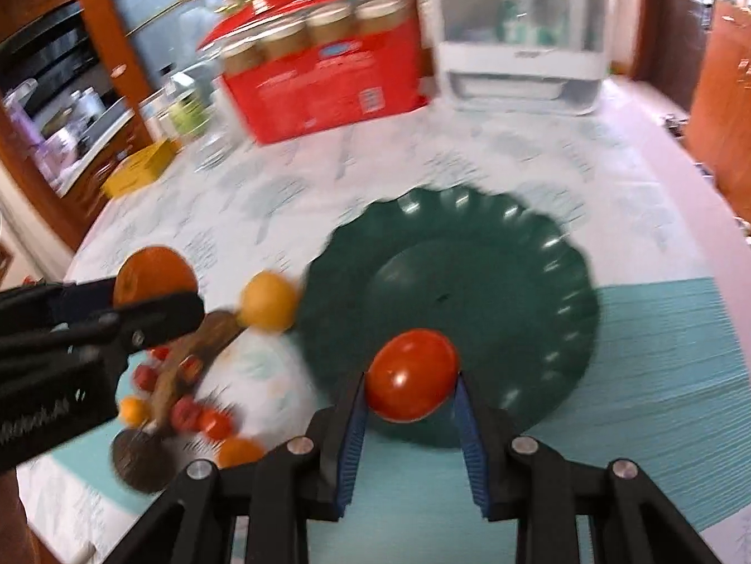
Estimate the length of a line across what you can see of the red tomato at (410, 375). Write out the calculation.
Physical span ~ 3.5 cm
Opposite edges: (375, 412), (447, 339)
Span in the image = sqrt((447 - 375)**2 + (412 - 339)**2) = 103 px
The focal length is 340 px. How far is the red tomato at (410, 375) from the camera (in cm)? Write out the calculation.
Depth = focal length * physical span / span in the image = 340 * 3.5 / 103 = 11.6 cm
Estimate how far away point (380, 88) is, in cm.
43.4
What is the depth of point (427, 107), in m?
0.485
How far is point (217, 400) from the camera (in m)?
0.259
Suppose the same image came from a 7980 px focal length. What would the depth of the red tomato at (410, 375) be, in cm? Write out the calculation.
Depth = focal length * physical span / span in the image = 7980 * 3.5 / 103 = 271.2 cm
